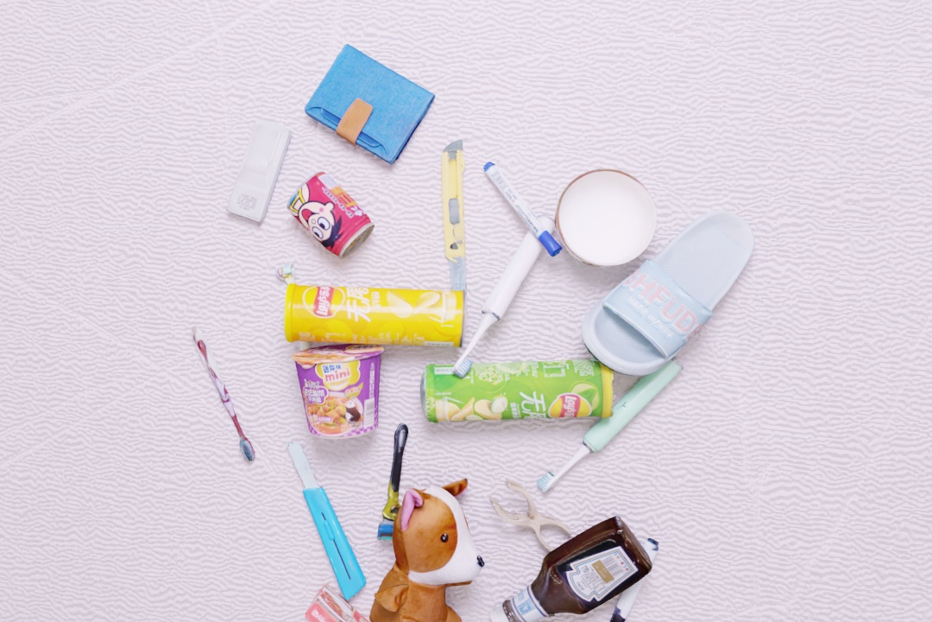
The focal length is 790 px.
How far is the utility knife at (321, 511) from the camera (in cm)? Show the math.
Opposite edges: (297, 443), (357, 594)
True size across the line of sight ≈ 20.3 cm
Apparent size = √((357 - 297)² + (594 - 443)²) = 162 px
Distance from the camera = focal length × true size / apparent size = 790 × 20.3 / 162 = 99.0 cm
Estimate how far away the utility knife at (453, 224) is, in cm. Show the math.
Opposite edges: (451, 142), (455, 290)
True size across the line of sight ≈ 18.3 cm
Apparent size = √((455 - 451)² + (290 - 142)²) = 148 px
Distance from the camera = focal length × true size / apparent size = 790 × 18.3 / 148 = 97.7 cm
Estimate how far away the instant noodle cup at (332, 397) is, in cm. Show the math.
Opposite edges: (337, 345), (337, 438)
True size across the line of sight ≈ 11.2 cm
Apparent size = 438 - 345 = 93 px
Distance from the camera = focal length × true size / apparent size = 790 × 11.2 / 93 = 95.1 cm
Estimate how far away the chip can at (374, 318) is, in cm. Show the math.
Opposite edges: (284, 312), (464, 318)
True size across the line of sight ≈ 21.5 cm
Apparent size = √((464 - 284)² + (318 - 312)²) = 180 px
Distance from the camera = focal length × true size / apparent size = 790 × 21.5 / 180 = 94.4 cm
